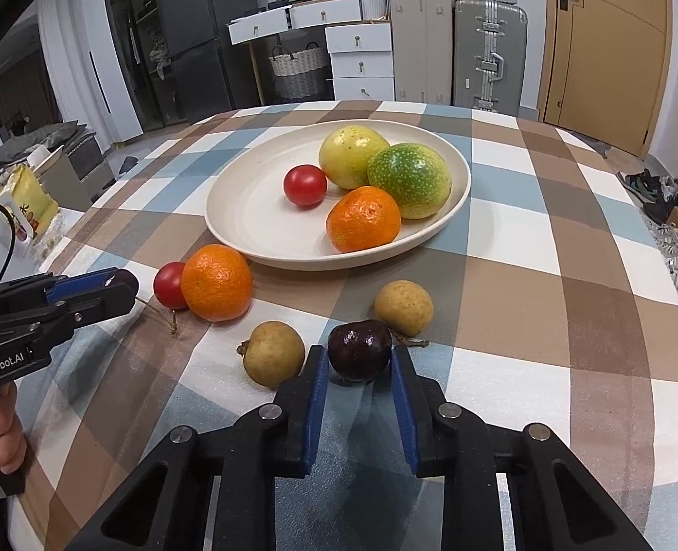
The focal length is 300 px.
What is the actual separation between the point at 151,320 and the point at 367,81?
175.9 centimetres

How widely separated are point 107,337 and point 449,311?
0.239 m

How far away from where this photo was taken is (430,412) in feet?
0.247

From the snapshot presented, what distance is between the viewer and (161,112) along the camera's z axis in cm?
219.3

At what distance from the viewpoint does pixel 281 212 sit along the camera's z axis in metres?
0.229

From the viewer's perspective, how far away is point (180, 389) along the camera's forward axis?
0.142m

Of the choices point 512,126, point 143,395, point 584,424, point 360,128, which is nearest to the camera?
point 584,424

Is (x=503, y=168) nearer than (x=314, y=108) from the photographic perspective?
Yes

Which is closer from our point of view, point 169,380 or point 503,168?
point 169,380

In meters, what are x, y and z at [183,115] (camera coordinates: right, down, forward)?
(-1.428, -1.438, 2.150)

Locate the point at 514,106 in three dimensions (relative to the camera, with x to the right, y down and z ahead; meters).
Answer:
(0.909, -0.905, 1.190)

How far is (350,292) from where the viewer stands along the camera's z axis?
0.173m

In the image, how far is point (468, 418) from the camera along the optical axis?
0.069 metres

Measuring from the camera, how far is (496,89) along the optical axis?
3.833 feet

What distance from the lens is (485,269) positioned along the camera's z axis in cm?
17.0

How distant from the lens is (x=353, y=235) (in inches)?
6.47

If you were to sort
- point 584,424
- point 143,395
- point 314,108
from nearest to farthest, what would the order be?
1. point 584,424
2. point 143,395
3. point 314,108

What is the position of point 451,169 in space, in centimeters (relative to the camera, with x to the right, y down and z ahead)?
(8.9, -8.6, 21.8)

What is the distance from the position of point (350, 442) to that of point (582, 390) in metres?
0.122

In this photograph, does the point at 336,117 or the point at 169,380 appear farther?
the point at 336,117

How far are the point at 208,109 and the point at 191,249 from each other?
226.3cm

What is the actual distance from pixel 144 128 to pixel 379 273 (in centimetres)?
344.4

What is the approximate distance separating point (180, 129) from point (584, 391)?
2.944 m
